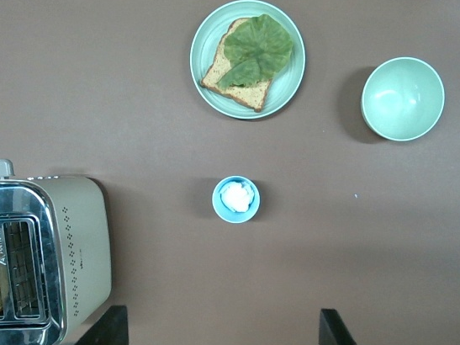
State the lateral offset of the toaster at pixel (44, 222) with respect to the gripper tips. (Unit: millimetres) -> From here, 264 mm left.
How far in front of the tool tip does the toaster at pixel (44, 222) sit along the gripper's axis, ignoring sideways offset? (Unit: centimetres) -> I'd say 28.0 cm.
